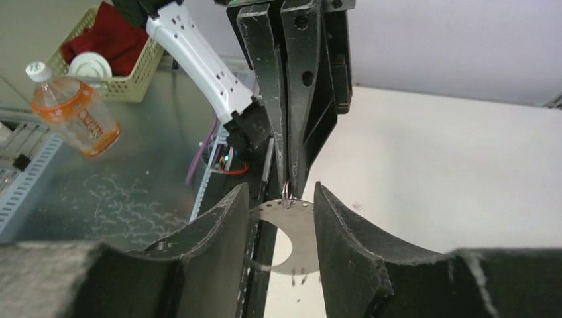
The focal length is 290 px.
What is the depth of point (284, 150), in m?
0.192
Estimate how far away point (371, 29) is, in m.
0.670
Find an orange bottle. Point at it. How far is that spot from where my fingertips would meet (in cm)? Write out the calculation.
Where the fingertips would meet: pixel (280, 191), depth ≈ 14.9 cm
Orange bottle: pixel (69, 106), depth ≈ 49.5 cm
Ahead = object depth - fingertip depth = 49.5 - 14.9 = 34.6 cm
Right of the fingertips ≈ -37.3 cm
Down from the fingertips ≈ -10.9 cm
Straight-line distance = √(ahead² + right² + down²) = √(34.6² + (-37.3)² + (-10.9)²) = 52.0 cm
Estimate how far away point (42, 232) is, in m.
0.514
